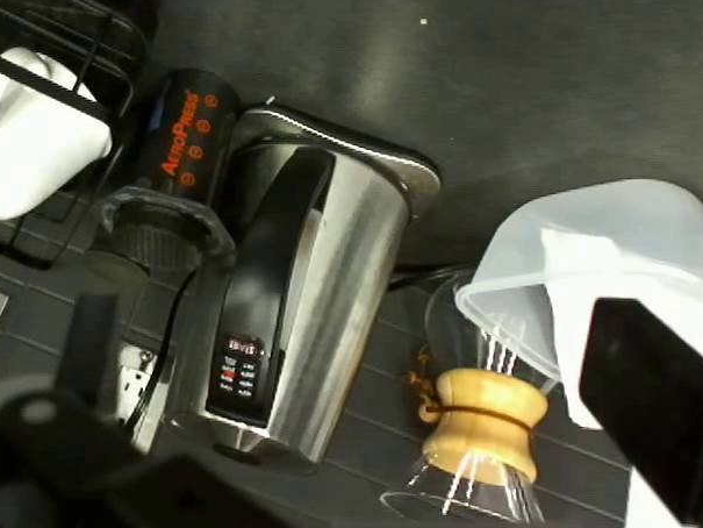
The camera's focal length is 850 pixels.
Pixel (194, 475) nearer to the lens than pixel (74, 101)? Yes or no? Yes.
Pixel (635, 241) nearer to the lens than pixel (77, 99)? Yes or no? No.
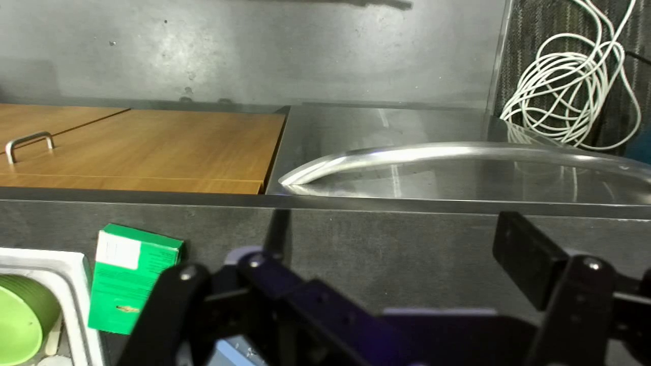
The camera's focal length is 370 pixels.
Pixel (486, 20) nearer to the lens than pixel (190, 168)? Yes or no? No.
Pixel (516, 150) nearer to the lens than pixel (626, 297)? Yes or no? No.
